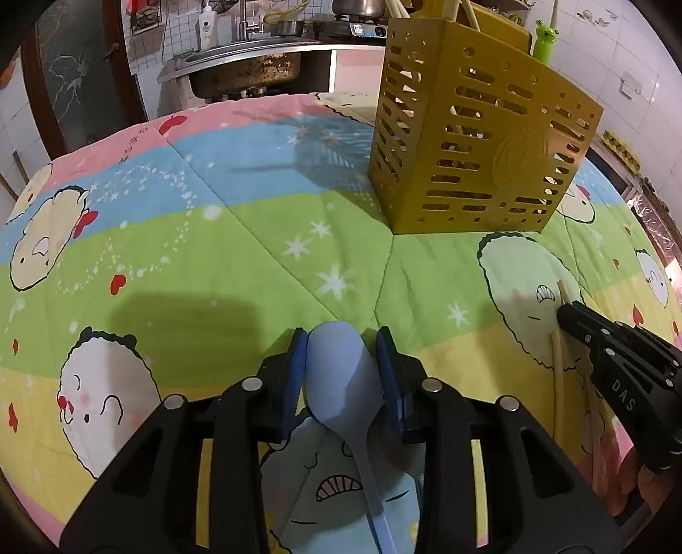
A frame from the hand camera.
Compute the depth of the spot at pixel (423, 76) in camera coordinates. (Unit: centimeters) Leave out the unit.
9.5
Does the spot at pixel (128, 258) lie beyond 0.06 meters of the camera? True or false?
True.
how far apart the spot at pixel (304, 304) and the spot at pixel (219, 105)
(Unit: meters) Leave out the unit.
0.286
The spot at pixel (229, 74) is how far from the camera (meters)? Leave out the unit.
0.671
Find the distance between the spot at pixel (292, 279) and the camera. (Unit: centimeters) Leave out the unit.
13.9
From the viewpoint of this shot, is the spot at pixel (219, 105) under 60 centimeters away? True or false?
True.
